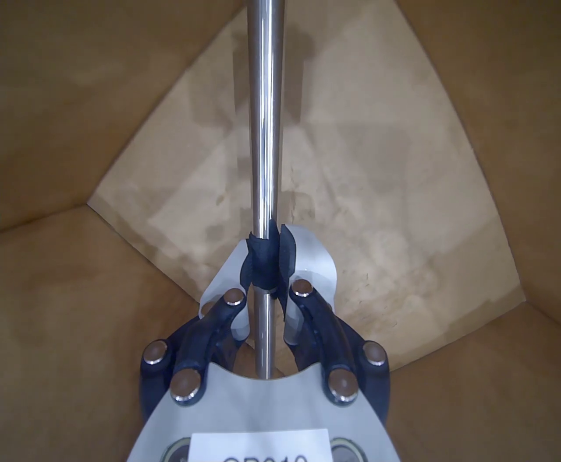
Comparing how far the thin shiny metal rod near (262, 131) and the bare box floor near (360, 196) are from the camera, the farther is the bare box floor.
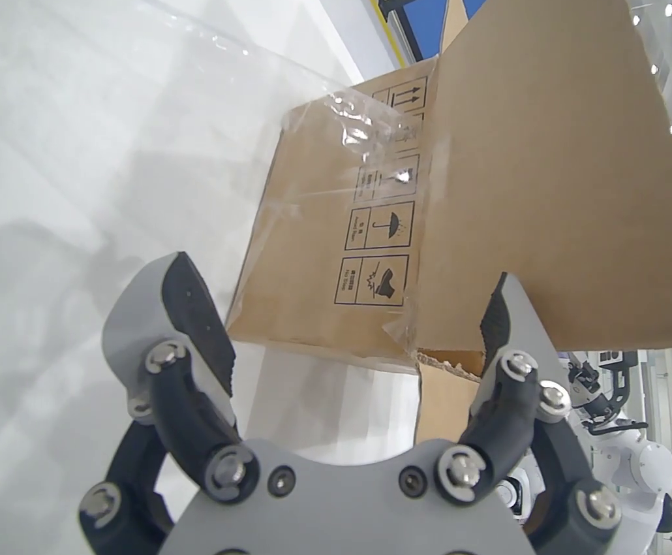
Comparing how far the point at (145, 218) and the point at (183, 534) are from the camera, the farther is the point at (145, 218).
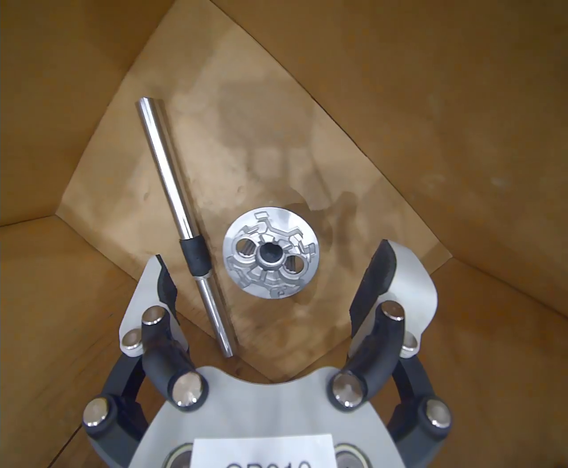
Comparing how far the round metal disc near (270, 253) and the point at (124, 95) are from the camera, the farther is the point at (124, 95).
